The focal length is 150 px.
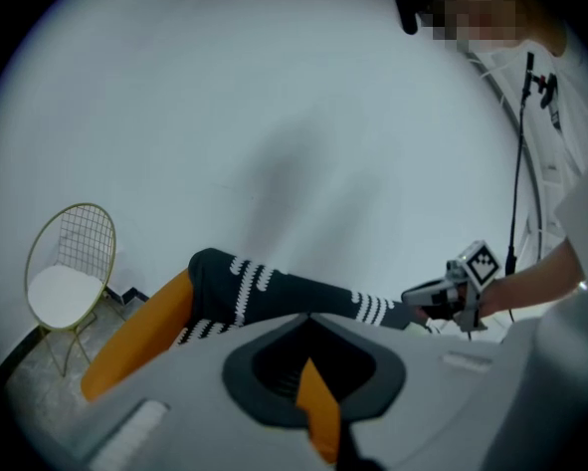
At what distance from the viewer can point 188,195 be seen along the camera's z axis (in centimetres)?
61.7

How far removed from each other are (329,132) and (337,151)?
8.9 cm

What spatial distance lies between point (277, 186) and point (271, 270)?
393 millimetres

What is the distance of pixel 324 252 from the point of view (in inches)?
28.09

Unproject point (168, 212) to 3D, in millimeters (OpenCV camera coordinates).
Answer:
(-627, -119, 631)

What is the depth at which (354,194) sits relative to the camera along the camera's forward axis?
63.8 cm

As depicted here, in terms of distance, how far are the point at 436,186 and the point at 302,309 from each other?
991 mm

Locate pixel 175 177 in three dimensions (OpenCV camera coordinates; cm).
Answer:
(-55.8, -27.4, 58.7)

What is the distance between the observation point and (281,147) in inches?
22.73

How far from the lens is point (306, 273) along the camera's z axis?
74.5cm

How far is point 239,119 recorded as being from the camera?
0.53 metres

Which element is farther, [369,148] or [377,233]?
[377,233]

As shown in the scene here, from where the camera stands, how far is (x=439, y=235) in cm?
69.0

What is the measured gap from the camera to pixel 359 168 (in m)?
0.60

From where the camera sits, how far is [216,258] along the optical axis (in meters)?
0.66

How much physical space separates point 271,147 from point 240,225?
36.4cm

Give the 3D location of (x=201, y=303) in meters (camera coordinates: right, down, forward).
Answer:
(-0.435, 0.311, 0.604)

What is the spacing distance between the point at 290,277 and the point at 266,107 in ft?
2.58

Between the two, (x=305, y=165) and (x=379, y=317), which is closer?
(x=305, y=165)

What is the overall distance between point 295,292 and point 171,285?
564mm

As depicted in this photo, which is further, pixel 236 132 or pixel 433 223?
pixel 433 223
